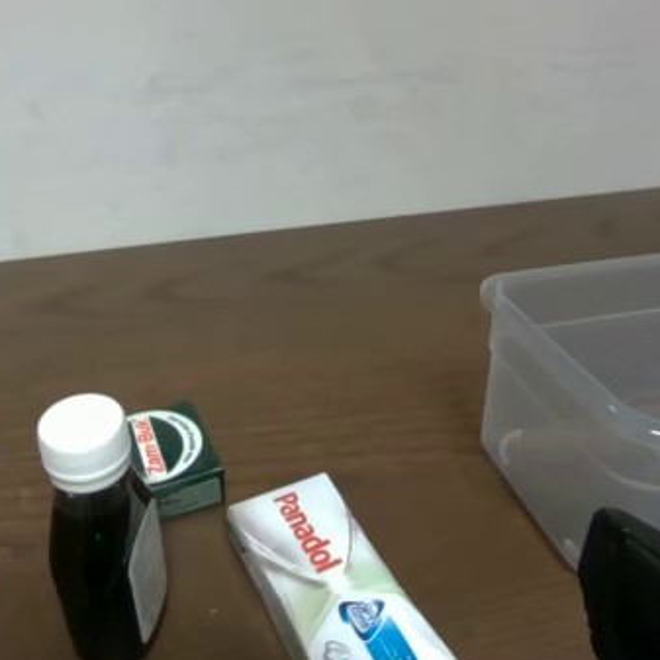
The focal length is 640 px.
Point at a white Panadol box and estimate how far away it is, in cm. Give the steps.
Position in the image: (331, 574)
Opposite edges: (283, 633), (383, 562)
Span in pixels = sqrt((383 - 283)**2 + (633 - 562)**2) = 123 px
Real span ~ 4.8 cm
Distance from the camera = focal length * real span / span in pixels = 640 * 4.8 / 123 = 25.0 cm
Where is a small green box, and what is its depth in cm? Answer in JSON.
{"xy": [177, 455], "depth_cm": 32.0}
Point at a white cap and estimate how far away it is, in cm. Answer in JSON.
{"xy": [85, 441], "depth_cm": 20.4}
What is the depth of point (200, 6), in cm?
52.5
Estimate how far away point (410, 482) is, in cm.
33.6
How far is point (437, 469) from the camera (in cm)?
34.4
